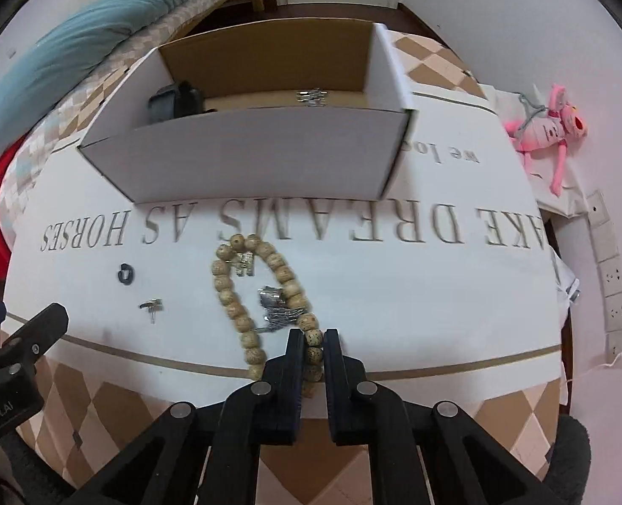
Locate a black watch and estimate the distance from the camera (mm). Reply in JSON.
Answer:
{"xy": [175, 101], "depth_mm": 135}

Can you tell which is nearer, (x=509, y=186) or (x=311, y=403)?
(x=311, y=403)

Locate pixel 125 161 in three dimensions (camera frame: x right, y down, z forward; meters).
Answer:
(-0.107, -0.055, 0.116)

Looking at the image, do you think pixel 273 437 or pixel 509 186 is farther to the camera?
pixel 509 186

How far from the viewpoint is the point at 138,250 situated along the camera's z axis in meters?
0.150

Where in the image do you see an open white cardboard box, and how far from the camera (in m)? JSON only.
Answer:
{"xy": [251, 156], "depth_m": 0.121}

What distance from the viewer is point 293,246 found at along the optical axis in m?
0.146

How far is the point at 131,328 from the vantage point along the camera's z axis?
0.430 feet

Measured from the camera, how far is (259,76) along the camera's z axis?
18.1cm

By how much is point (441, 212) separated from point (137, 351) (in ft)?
0.688

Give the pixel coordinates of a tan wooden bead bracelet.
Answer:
(291, 289)

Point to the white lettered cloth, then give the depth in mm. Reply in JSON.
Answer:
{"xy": [420, 287], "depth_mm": 135}

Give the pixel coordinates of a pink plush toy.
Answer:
(548, 126)

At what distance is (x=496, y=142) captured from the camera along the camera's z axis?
0.582 feet

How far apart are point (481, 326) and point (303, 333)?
10.4cm

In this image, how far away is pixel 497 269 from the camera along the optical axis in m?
0.137

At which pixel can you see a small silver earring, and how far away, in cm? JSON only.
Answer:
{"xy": [151, 306], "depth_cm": 13.6}

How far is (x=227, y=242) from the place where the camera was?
148 mm

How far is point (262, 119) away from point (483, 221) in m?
0.150

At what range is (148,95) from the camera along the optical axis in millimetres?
147

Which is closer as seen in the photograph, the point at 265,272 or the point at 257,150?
the point at 257,150

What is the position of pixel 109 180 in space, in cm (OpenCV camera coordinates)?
(-13.4, -5.1, 13.1)

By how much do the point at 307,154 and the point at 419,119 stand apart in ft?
0.417
